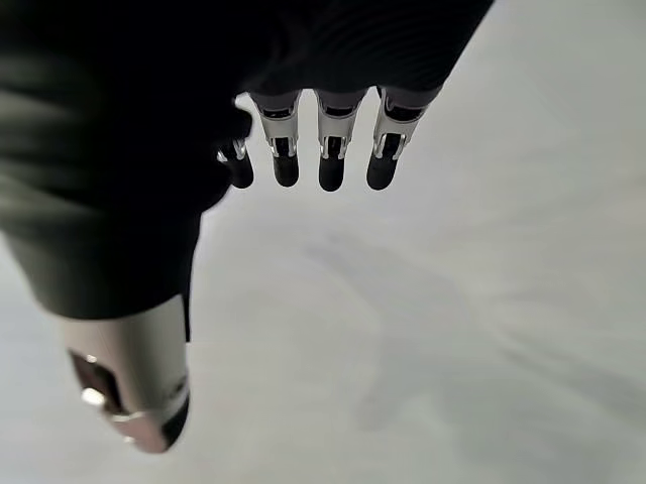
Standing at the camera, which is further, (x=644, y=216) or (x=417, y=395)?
(x=644, y=216)

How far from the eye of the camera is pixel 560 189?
335 mm

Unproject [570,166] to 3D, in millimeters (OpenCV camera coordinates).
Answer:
(281, -97, 342)

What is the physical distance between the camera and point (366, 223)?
27.2 centimetres

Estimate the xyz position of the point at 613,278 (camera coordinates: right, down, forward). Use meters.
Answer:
(0.332, 0.023, 0.346)

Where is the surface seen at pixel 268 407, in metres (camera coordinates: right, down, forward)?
(-0.029, 0.112, 0.237)

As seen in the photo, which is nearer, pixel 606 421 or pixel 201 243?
pixel 201 243

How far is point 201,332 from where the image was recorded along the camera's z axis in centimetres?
22.9

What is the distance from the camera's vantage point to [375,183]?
17.7cm

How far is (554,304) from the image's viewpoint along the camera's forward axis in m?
0.32

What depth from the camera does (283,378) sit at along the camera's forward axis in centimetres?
24.2

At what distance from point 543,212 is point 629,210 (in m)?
0.13

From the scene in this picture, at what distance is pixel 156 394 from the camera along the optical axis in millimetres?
70

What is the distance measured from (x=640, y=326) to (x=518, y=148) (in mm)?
248

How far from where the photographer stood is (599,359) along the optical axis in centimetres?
33.2

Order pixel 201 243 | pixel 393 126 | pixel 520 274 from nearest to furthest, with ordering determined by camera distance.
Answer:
1. pixel 393 126
2. pixel 201 243
3. pixel 520 274

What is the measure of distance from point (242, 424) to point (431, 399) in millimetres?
159

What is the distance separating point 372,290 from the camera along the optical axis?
0.881ft

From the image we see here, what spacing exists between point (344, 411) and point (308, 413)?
0.03 meters

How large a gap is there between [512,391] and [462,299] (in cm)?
10.0

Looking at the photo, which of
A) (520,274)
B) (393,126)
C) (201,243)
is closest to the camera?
(393,126)

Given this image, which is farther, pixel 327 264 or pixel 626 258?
pixel 626 258

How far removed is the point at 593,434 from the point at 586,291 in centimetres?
14.5
